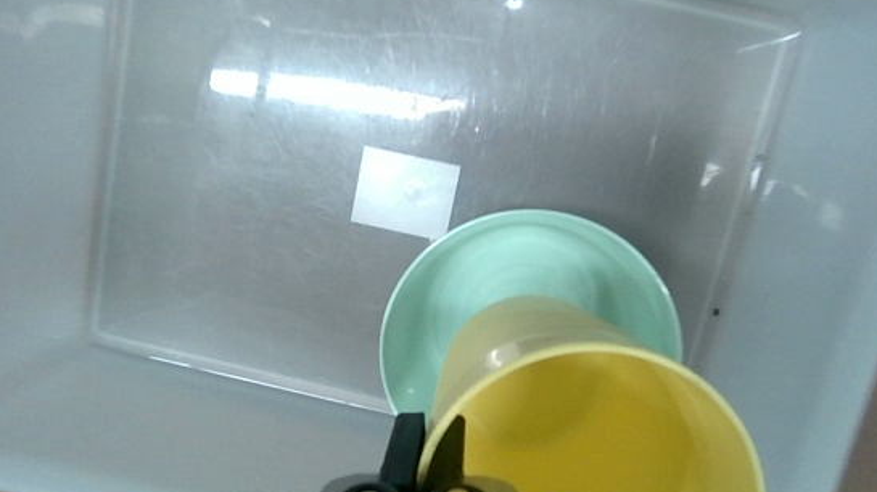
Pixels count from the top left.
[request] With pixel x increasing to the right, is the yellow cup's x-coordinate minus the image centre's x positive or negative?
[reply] Positive.
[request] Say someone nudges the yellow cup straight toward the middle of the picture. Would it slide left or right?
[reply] Left.
